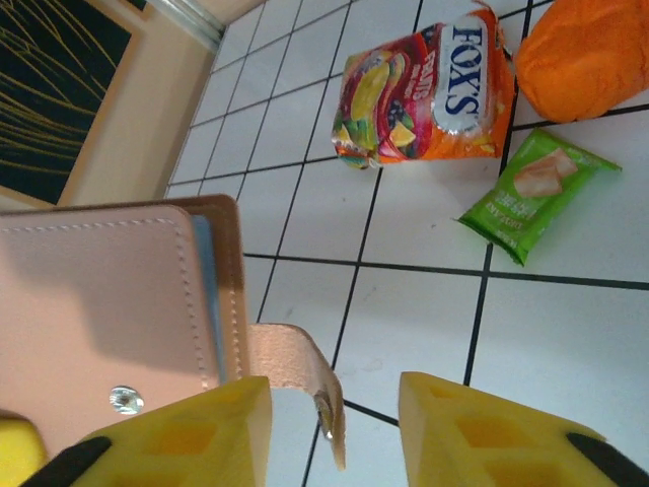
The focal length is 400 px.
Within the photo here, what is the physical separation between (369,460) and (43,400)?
0.651ft

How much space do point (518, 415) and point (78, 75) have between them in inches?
28.75

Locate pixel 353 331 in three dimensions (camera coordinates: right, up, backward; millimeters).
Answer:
(21, -61, -294)

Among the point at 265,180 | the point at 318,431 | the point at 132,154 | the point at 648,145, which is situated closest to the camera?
the point at 648,145

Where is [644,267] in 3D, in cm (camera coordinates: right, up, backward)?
(15.5, -0.9, -19.2)

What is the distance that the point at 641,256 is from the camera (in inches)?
7.64

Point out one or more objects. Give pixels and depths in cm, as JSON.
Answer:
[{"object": "card holder", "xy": [102, 294], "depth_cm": 9.9}, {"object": "small green packet", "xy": [532, 194], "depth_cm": 22.3}]

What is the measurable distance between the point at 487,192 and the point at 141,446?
24.8cm

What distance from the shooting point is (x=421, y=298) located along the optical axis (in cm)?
26.6

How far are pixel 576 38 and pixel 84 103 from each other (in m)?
0.651

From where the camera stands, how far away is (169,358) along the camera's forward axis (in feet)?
0.328

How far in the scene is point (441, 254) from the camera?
267mm

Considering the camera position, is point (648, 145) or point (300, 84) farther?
point (300, 84)

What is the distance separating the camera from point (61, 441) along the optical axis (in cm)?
11.6

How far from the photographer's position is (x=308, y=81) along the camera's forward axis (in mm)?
448

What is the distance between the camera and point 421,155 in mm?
270

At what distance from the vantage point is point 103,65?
62.4cm

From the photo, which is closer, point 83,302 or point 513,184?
point 83,302
